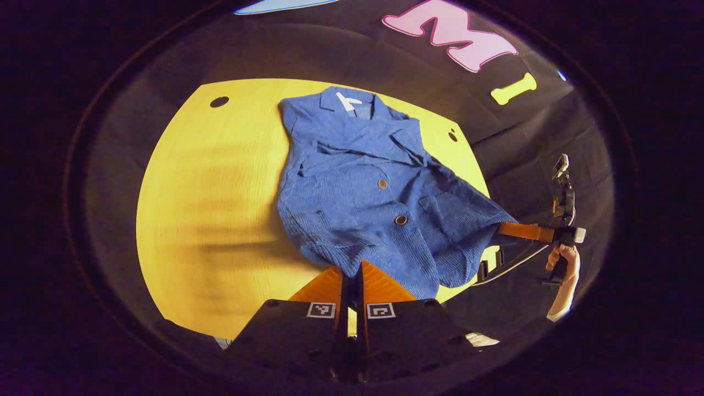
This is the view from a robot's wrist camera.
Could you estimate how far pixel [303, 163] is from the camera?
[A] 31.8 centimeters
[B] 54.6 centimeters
[A] 31.8 centimeters
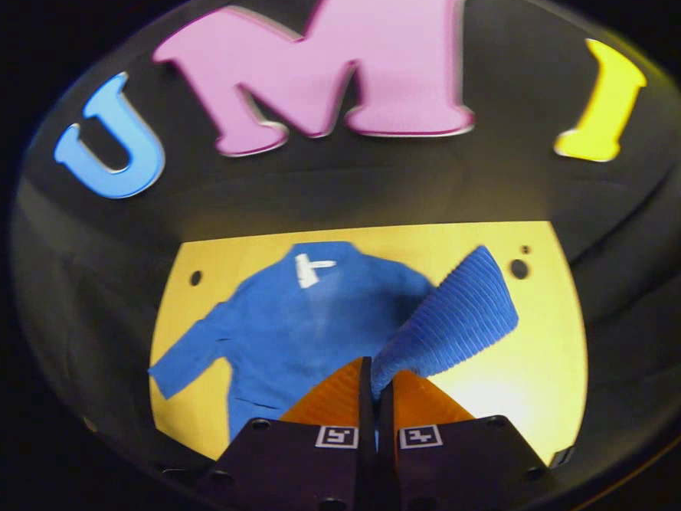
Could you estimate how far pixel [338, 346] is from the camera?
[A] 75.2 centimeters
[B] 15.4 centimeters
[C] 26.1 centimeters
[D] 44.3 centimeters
[D] 44.3 centimeters
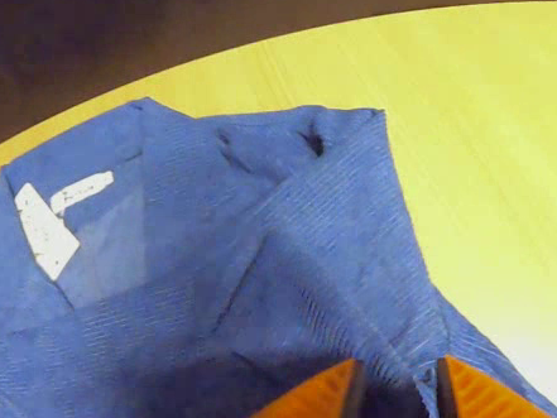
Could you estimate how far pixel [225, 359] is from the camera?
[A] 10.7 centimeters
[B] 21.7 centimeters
[B] 21.7 centimeters
